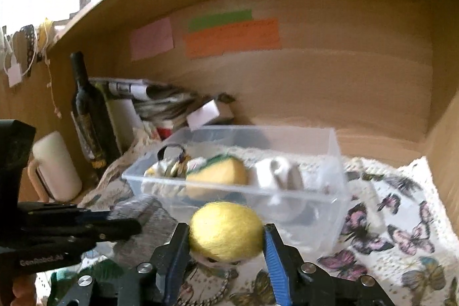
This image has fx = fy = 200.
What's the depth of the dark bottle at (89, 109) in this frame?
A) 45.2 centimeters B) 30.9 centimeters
B
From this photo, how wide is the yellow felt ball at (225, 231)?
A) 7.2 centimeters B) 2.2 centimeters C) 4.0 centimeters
C
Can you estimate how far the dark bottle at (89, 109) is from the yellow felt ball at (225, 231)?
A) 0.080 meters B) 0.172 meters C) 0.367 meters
C
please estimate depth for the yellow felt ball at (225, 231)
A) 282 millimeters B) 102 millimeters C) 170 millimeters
B
